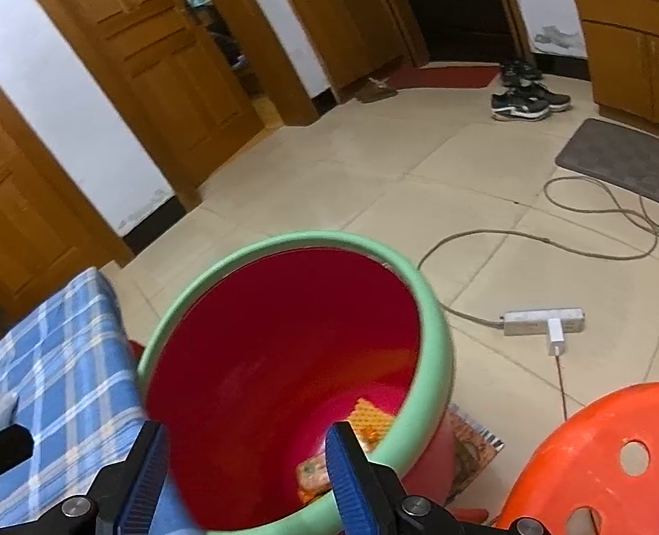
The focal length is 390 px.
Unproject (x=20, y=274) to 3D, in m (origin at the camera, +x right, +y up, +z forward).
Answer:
(-1.709, 0.024, 1.714)

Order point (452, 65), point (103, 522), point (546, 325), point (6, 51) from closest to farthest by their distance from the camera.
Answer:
point (103, 522) → point (546, 325) → point (6, 51) → point (452, 65)

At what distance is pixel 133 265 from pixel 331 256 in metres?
1.735

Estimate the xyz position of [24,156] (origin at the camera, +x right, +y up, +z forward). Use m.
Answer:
(-1.447, 0.625, 1.467)

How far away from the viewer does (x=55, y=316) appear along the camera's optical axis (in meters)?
0.386

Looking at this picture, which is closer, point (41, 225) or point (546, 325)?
point (546, 325)

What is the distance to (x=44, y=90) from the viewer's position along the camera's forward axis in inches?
51.05

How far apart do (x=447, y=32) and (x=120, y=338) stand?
276.9 cm

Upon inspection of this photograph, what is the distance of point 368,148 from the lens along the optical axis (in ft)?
5.616

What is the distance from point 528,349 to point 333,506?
0.729 metres

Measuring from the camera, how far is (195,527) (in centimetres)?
15.8

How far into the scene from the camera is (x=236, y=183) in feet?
6.479

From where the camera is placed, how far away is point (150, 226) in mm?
1844

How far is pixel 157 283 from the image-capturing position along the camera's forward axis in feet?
5.012

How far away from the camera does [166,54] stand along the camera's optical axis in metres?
1.910

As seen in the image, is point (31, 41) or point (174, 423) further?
point (31, 41)

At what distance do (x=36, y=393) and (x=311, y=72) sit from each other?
231.1cm

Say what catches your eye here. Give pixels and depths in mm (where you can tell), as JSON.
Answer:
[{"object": "orange plastic stool", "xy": [598, 460]}, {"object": "orange-patterned wrapper", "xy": [371, 419], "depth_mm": 431}]
